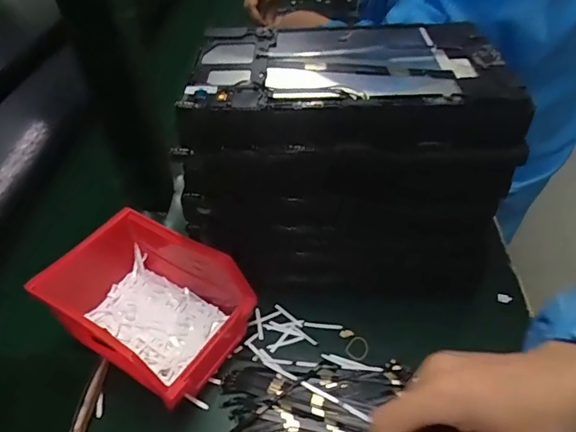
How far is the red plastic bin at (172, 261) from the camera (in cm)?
38.0
